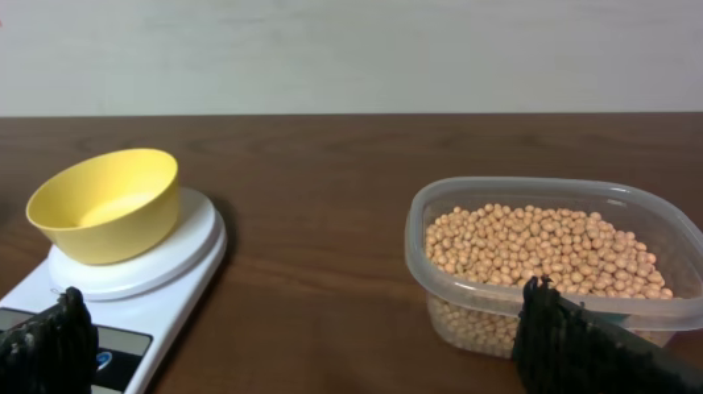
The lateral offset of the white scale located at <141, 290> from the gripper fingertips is 11 centimetres to the left.
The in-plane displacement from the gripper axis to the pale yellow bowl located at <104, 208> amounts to 17 centimetres to the left and 11 centimetres down.
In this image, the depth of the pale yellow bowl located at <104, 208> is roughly 38 centimetres.
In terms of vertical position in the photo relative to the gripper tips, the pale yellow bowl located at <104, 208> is further up.
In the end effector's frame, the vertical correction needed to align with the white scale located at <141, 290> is 13 centimetres down.
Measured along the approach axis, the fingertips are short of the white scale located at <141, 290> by 17 centimetres.
